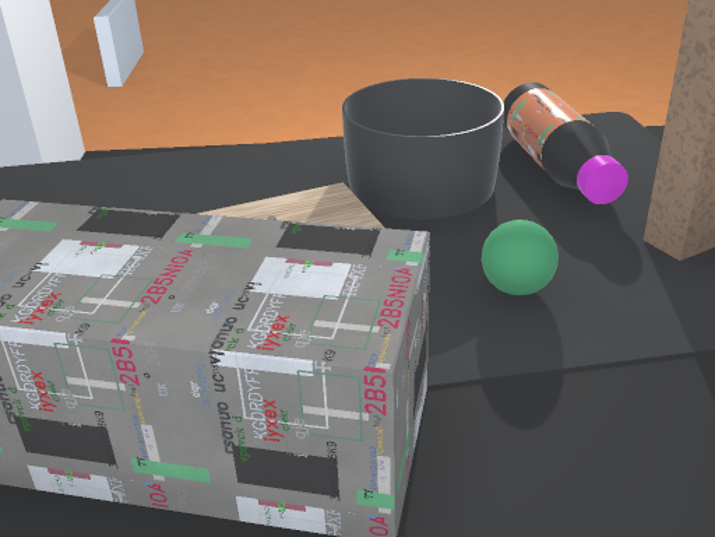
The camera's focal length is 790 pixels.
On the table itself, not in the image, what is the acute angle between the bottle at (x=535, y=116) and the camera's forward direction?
10°
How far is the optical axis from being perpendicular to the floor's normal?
33°
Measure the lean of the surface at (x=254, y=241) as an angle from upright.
90°
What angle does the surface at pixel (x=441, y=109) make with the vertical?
1°
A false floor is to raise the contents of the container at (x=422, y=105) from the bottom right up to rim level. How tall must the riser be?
5.3 cm
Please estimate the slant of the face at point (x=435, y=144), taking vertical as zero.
1°
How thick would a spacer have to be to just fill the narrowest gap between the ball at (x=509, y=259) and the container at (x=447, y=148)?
6.9 cm
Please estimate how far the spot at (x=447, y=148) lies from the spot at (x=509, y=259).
10.6 cm
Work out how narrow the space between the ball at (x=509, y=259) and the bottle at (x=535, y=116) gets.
7.9 cm
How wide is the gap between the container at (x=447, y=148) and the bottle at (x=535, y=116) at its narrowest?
2.7 cm
